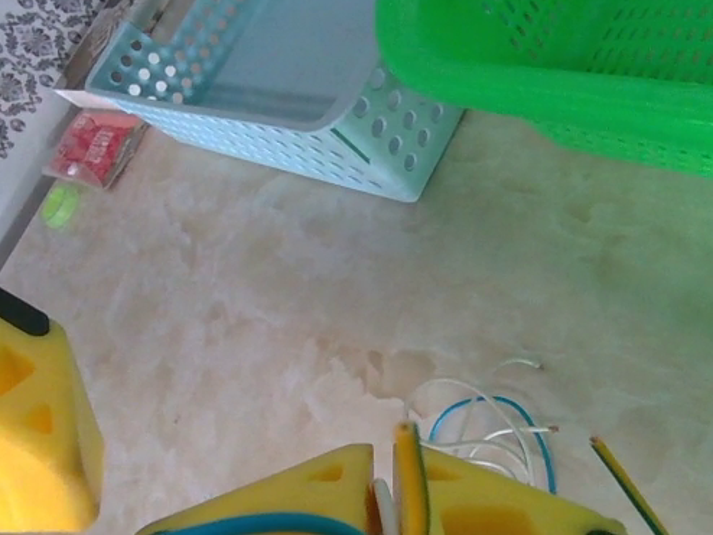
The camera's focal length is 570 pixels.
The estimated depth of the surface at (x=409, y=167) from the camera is 28 cm.
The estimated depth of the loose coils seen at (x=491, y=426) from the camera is 23 cm.
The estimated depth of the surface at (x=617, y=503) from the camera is 19 cm.
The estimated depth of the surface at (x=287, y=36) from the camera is 44 cm.
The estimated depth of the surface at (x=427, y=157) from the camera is 29 cm.
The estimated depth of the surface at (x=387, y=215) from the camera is 31 cm.
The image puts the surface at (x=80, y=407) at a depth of 11 cm.
